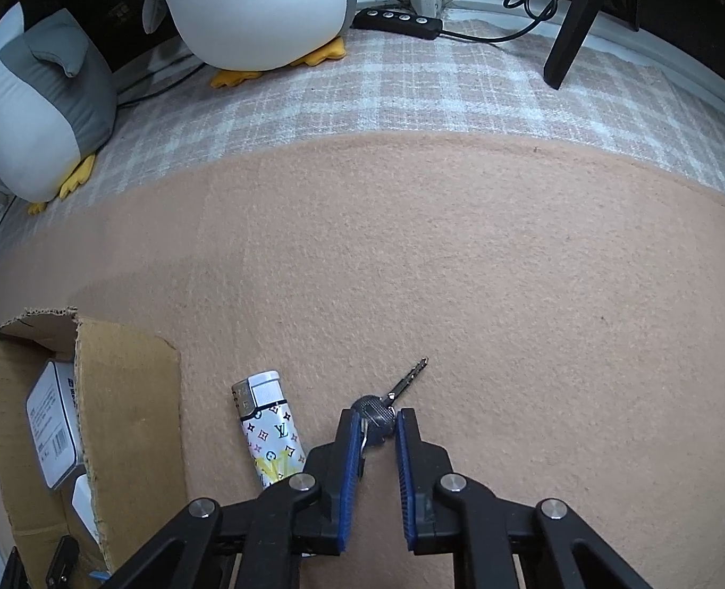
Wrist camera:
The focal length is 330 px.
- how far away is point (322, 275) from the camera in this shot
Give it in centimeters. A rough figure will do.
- It's about 14 centimeters away.
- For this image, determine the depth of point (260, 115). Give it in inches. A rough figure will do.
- About 7 inches.
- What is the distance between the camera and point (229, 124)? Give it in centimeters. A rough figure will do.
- Estimated at 19 centimeters.
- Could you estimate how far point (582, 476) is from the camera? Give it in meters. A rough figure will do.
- Close to 0.10 meters.
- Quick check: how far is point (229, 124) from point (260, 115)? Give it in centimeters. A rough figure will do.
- 2 centimeters or so.
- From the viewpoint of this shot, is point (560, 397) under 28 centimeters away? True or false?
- True.
